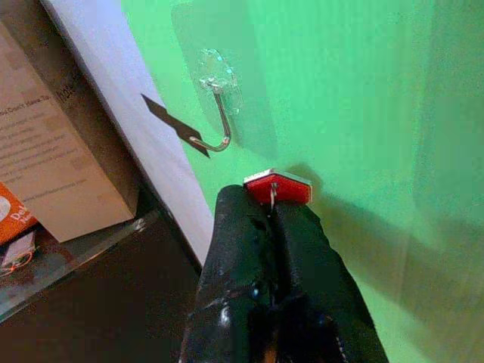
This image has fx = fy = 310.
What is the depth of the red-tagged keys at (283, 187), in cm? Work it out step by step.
Actual size ≈ 2.1 cm
Edge pixels: (246, 187), (311, 187)
Size in the image = 311 - 246 = 65 px
Distance from the camera = focal length × actual size / size in the image = 310 × 2.1 / 65 = 10.0 cm
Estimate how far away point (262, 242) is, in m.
0.070
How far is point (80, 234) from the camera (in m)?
0.581
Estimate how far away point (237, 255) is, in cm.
6.4
